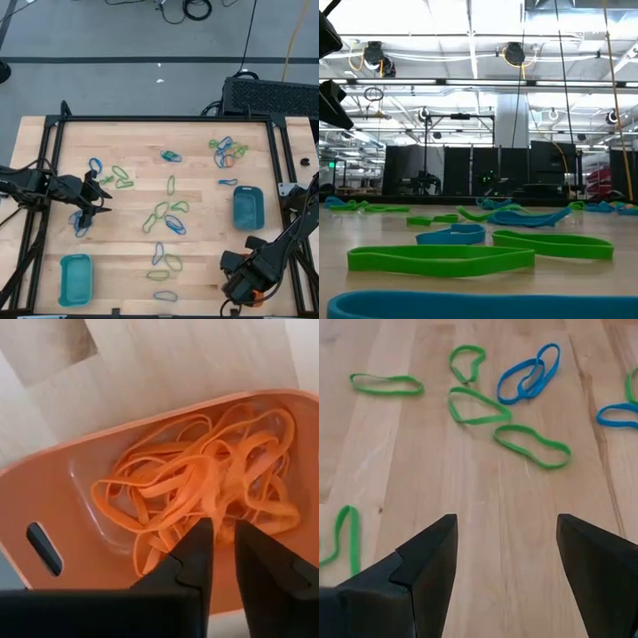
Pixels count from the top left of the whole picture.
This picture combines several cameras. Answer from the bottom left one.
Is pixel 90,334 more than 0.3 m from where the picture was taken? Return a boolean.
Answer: false
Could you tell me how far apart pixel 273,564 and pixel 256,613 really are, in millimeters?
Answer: 20 mm
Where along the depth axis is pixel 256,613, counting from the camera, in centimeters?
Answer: 7.7 cm
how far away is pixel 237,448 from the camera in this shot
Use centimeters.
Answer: 13.9 cm
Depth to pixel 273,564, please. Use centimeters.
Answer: 6.7 cm
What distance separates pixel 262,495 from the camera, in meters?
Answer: 0.159 m
